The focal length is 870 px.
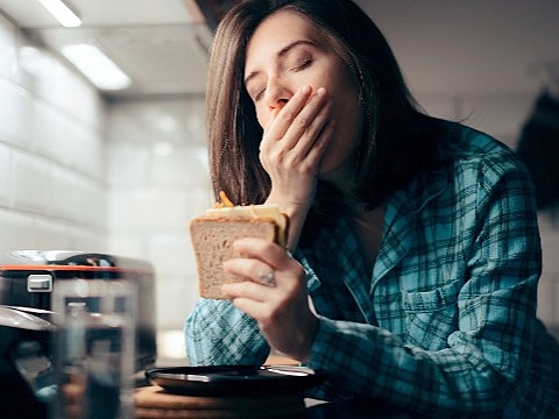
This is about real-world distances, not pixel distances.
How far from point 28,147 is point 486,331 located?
872 millimetres

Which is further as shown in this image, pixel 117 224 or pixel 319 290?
pixel 117 224

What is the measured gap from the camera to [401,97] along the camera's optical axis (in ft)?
4.41

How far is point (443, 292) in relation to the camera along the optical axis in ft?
3.82

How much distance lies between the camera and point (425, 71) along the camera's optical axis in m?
1.78

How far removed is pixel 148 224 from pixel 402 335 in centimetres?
76

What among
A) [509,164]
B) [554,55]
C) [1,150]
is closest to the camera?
[509,164]

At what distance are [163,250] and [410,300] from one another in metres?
0.75

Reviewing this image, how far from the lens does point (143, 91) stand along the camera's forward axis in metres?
1.84

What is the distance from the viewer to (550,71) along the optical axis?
5.87 feet

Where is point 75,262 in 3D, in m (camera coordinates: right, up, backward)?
(-0.29, -0.08, -1.25)

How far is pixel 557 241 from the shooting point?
1.81 metres

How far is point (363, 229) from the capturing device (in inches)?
51.6

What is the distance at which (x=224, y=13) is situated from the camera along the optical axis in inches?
56.5

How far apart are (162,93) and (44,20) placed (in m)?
0.42

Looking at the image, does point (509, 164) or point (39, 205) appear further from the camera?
point (39, 205)

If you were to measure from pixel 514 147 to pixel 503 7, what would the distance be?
0.28 m

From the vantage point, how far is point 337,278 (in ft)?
4.18

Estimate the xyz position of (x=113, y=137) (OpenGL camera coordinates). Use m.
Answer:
(-0.35, 0.15, -1.84)

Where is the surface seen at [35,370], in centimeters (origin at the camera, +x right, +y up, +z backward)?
(-25, -16, -88)

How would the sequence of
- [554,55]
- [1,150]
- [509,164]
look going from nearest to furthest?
[509,164] < [1,150] < [554,55]

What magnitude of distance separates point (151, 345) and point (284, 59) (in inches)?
23.0
